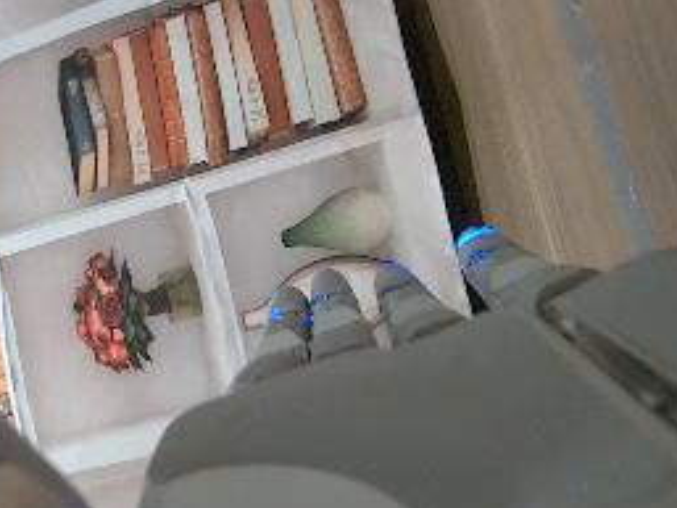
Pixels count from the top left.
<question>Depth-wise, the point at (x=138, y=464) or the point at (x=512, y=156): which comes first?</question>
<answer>The point at (x=512, y=156).</answer>
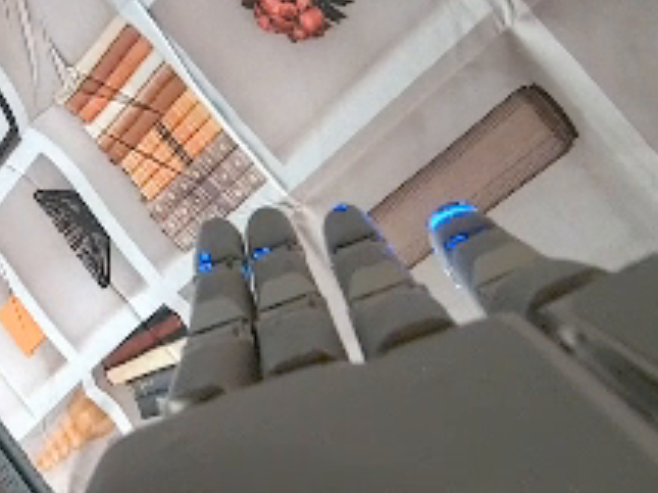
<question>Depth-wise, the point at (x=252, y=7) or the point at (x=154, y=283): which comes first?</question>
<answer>The point at (x=252, y=7).</answer>
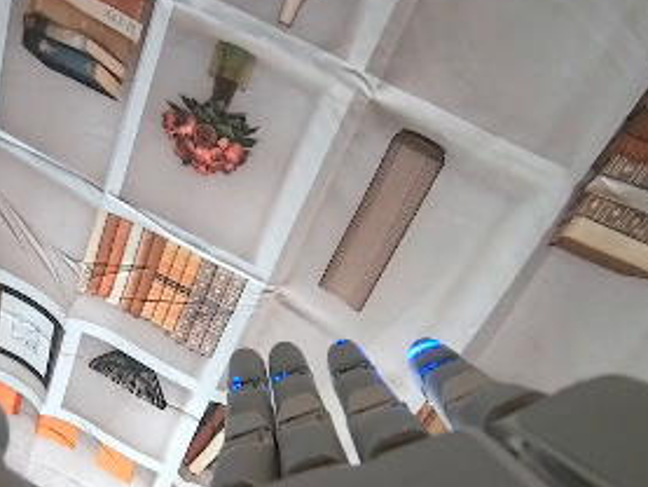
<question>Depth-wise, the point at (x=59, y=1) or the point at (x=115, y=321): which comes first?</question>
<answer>The point at (x=59, y=1).</answer>
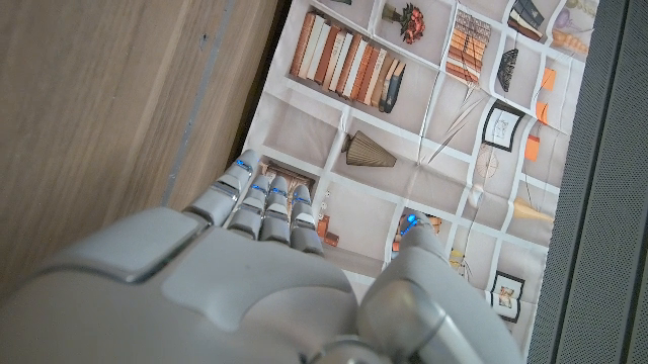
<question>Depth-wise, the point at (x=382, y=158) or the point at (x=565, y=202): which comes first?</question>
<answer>The point at (x=382, y=158).</answer>
